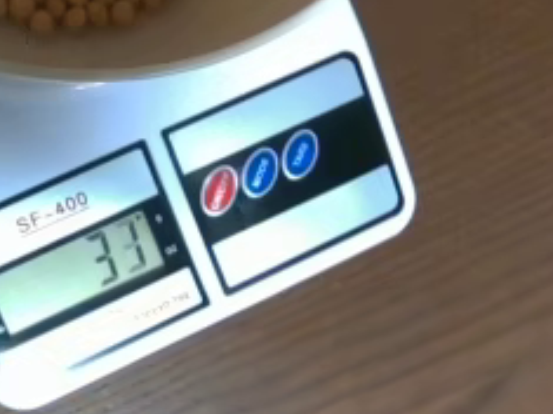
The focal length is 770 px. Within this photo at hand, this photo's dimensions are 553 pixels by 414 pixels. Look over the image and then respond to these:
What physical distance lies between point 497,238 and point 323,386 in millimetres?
83

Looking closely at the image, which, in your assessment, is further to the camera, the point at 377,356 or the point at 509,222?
the point at 509,222

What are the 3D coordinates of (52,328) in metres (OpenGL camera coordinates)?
(-0.067, -0.036, -0.220)

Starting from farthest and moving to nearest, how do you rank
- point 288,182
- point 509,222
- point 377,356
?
point 509,222 → point 377,356 → point 288,182

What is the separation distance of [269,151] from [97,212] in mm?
57

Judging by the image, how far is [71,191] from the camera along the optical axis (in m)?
0.221

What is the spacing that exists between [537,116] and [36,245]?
0.188 m

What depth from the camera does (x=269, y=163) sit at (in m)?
0.246

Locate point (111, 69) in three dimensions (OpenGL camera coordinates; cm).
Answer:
(-3.2, 2.6, -14.5)

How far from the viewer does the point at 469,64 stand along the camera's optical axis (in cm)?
29.6

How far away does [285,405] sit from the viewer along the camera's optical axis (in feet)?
0.865

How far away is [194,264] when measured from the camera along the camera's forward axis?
23.8cm

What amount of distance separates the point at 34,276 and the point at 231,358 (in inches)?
2.97

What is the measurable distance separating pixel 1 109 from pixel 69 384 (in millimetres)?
85

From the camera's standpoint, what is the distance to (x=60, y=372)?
0.222 m

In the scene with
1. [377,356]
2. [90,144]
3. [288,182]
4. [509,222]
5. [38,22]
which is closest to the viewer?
[38,22]

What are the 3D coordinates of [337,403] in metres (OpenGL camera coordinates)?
(0.020, -0.068, -0.271)

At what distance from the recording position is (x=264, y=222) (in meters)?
0.247

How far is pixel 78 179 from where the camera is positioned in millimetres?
222

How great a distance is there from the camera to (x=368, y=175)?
26.0 cm

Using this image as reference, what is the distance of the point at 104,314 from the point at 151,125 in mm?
59

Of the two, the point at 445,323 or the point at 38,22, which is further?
the point at 445,323

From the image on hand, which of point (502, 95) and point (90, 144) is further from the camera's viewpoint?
point (502, 95)
